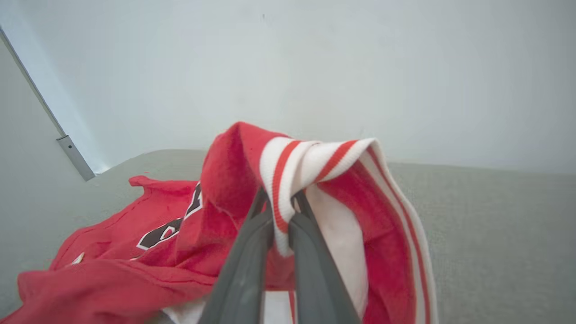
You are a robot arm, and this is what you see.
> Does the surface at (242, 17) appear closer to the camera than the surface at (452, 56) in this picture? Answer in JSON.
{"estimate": false}
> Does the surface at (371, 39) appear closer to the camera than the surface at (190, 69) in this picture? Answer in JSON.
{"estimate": true}
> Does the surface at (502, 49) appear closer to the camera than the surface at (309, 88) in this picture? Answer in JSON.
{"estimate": true}
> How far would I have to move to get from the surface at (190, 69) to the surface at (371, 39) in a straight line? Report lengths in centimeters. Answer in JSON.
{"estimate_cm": 46.1}
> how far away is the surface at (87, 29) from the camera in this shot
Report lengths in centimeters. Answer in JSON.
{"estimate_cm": 66.3}
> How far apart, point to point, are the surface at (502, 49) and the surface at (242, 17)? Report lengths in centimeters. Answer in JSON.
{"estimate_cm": 48.9}
